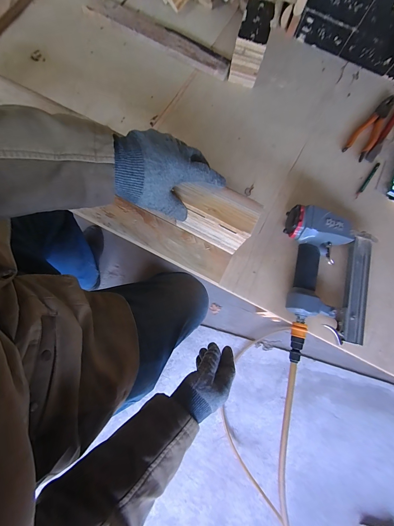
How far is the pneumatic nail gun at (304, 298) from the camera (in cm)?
43.9
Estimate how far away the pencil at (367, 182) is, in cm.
52.6
